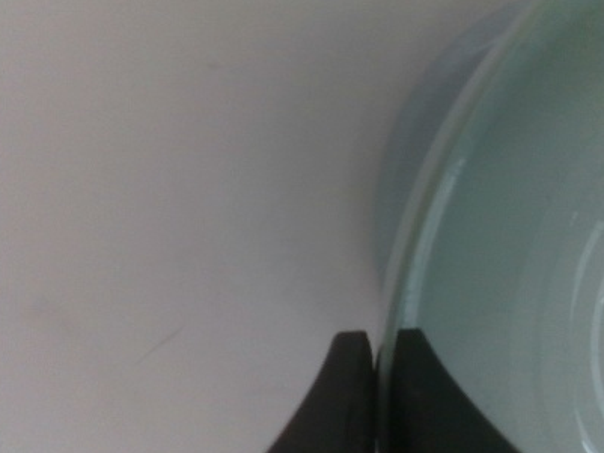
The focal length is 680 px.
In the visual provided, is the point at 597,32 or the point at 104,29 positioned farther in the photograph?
the point at 104,29

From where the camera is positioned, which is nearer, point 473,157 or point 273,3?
point 473,157

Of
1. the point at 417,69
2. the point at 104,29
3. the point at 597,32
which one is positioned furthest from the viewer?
the point at 417,69

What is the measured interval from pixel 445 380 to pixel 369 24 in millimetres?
205

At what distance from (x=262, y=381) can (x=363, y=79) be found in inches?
4.92

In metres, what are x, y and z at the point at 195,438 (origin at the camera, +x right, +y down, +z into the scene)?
(-0.039, 0.078, 0.258)

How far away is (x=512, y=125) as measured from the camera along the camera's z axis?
4.86 inches

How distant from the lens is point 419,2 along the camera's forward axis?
27.8 centimetres

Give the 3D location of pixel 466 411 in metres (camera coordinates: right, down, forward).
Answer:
(0.021, 0.024, 0.088)

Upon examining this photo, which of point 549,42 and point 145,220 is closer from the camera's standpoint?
point 549,42

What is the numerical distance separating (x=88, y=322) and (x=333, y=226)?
0.314 ft

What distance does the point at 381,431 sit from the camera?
0.345 feet

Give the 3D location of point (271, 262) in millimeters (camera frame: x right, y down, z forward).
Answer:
(-11, 14, 264)

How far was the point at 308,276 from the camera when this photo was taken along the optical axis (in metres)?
0.27

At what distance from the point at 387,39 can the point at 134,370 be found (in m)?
0.16

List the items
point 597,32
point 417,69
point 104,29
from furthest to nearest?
point 417,69 > point 104,29 > point 597,32

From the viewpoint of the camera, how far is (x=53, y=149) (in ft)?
0.81

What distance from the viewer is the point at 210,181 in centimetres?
25.9

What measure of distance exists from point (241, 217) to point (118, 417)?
0.08m

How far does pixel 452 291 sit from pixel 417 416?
0.146 ft

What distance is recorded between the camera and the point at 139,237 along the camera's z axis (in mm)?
254

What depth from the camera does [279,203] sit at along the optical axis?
265 millimetres

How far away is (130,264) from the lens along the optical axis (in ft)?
0.83
